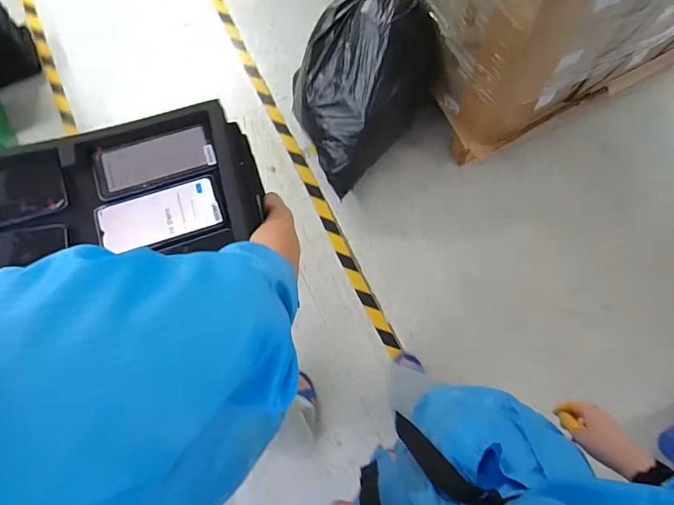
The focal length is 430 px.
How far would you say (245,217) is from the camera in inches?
22.11

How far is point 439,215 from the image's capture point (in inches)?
62.36

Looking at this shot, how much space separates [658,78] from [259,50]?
1814 mm

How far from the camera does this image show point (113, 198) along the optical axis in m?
0.598

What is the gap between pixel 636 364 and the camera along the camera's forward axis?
1.259 m

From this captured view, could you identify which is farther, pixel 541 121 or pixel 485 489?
pixel 541 121

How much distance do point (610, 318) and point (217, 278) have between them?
54.69 inches

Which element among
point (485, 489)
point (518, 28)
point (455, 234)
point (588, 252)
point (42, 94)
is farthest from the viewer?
point (42, 94)

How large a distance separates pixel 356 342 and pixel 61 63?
1669mm

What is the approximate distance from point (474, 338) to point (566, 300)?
1.086 ft

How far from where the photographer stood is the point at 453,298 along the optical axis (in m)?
1.510

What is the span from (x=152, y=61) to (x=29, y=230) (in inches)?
61.16

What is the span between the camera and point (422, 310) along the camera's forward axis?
1.550m

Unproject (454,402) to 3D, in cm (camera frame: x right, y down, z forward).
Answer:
(19.6, 24.8, 70.2)

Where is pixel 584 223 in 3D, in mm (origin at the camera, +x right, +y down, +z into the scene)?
(829, -99, 1390)

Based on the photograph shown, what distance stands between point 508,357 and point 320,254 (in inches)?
29.42

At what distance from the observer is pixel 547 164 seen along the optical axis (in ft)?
4.784

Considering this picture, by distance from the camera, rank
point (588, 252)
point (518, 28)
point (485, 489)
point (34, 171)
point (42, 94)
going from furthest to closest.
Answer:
point (42, 94) > point (588, 252) > point (518, 28) > point (34, 171) > point (485, 489)

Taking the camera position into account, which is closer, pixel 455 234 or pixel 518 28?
pixel 518 28

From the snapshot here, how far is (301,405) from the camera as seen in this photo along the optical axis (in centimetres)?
130.6

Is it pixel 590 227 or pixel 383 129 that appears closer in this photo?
pixel 590 227

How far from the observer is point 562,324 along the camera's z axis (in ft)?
4.704

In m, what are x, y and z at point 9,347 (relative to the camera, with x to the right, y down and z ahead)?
(-0.136, 0.040, 0.187)
